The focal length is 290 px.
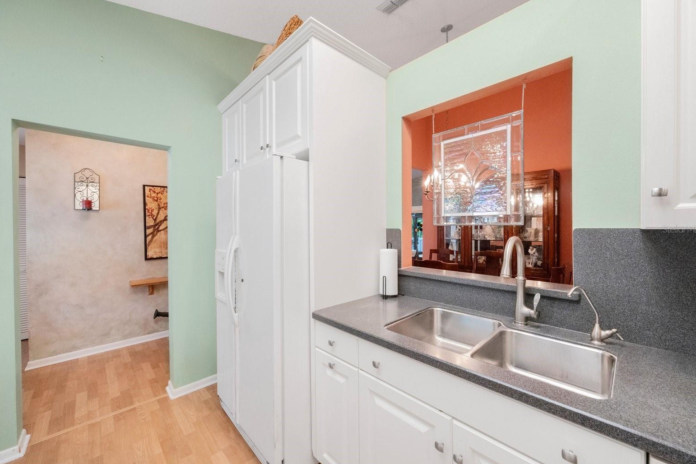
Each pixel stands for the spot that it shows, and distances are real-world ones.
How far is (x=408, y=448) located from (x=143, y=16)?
349 centimetres

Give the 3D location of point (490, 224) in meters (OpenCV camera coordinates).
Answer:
(0.85, -0.05, 1.71)

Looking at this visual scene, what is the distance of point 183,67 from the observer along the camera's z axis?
2.51 metres

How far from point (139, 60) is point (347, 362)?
9.25ft

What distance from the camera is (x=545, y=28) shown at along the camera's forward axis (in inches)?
54.6

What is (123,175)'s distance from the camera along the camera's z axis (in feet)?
11.3

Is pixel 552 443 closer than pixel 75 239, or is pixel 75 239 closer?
pixel 552 443

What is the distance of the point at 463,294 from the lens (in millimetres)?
1661

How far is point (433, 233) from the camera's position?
5.14 m

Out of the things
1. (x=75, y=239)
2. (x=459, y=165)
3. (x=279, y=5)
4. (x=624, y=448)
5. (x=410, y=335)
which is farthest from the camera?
(x=75, y=239)

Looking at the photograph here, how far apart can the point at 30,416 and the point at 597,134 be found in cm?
405

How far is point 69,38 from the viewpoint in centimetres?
202

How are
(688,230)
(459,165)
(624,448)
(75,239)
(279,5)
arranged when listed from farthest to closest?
(75,239), (279,5), (459,165), (688,230), (624,448)

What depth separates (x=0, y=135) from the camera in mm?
1781

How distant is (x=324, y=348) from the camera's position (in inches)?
63.2

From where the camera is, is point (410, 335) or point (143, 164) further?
point (143, 164)

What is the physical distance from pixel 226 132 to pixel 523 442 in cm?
289

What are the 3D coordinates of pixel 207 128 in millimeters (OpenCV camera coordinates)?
(-1316, -972, 2644)

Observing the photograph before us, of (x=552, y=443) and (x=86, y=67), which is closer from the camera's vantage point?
(x=552, y=443)

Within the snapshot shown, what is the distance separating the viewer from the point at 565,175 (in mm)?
3490

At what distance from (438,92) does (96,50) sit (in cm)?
255

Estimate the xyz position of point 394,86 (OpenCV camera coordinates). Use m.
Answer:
(0.33, -1.04, 2.04)

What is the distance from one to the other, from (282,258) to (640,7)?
186cm
